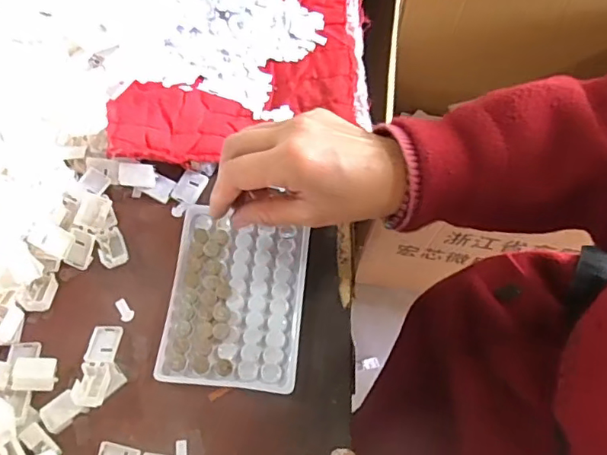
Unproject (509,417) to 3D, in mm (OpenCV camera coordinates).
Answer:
(155, 144, 406)

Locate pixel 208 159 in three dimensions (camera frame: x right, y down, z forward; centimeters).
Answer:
(-7.3, -5.2, 41.1)

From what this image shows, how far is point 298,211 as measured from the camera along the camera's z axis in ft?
1.110

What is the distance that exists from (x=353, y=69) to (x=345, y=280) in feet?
0.613

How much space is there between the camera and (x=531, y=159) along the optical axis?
329mm

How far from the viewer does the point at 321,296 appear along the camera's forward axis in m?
0.383

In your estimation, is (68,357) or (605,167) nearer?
(605,167)

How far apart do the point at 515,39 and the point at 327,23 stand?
0.590m

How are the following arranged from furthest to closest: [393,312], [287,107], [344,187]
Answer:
[393,312], [287,107], [344,187]

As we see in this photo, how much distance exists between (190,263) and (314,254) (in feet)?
0.297

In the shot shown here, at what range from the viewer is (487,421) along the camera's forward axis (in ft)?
1.372

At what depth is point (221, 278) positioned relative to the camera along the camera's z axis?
0.385 meters

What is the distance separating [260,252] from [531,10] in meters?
0.714

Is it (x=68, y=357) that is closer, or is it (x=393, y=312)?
(x=68, y=357)

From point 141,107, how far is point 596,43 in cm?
82.5

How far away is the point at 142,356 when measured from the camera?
1.209 ft

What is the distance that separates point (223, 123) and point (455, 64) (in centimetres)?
70.1

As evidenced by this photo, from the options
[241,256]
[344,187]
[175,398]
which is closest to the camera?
[344,187]

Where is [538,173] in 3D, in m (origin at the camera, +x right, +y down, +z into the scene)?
(0.145, -0.034, 0.332)

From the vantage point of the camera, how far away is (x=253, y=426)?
13.77 inches

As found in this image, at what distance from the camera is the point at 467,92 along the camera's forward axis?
3.481 feet

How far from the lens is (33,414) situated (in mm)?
351

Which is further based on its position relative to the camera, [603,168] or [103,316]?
[103,316]
